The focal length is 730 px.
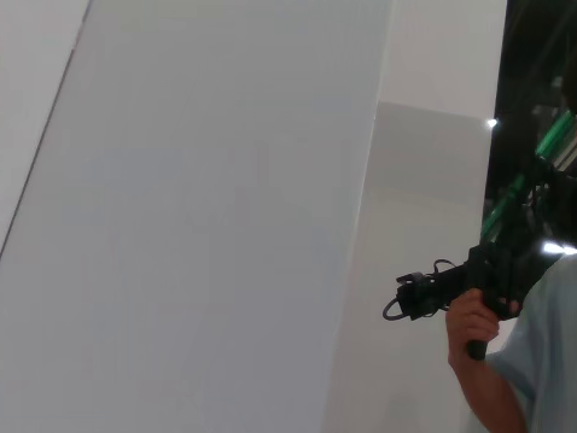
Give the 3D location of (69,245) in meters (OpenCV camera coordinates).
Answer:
(-0.226, 0.030, 0.768)

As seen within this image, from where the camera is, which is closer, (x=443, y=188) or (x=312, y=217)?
(x=312, y=217)

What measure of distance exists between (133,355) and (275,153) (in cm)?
27.6

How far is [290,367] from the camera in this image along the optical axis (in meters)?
0.787

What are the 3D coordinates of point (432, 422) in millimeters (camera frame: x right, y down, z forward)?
(336, 481, 1717)

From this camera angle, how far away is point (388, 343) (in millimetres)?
1760

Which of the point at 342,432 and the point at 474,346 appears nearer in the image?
the point at 474,346

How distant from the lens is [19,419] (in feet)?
2.338

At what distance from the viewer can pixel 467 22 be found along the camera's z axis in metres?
2.168

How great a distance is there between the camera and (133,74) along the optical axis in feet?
2.766

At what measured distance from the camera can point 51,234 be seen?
76.7cm

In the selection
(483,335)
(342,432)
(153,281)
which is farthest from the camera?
(342,432)

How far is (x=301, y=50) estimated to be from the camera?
910 millimetres

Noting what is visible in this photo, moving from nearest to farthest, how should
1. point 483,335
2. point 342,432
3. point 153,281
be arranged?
point 153,281 → point 483,335 → point 342,432

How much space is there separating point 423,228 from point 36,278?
128.0cm

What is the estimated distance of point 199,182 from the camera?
820 mm

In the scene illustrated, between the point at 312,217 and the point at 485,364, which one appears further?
the point at 485,364

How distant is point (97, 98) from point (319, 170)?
0.861ft

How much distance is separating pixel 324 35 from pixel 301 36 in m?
0.031

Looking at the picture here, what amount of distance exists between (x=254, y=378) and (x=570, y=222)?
778 mm

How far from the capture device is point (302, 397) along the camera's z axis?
2.570ft

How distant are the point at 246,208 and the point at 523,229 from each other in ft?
2.179

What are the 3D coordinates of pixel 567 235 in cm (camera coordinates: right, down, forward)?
(49.5, 3.4, 130.0)
